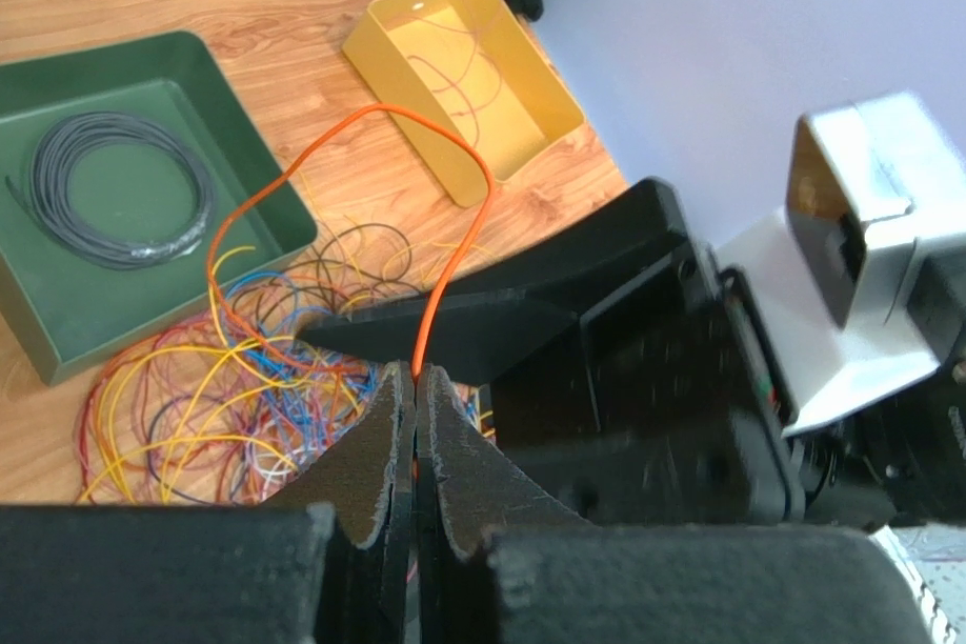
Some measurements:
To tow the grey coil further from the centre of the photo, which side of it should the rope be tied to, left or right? left
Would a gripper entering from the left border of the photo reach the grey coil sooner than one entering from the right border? yes
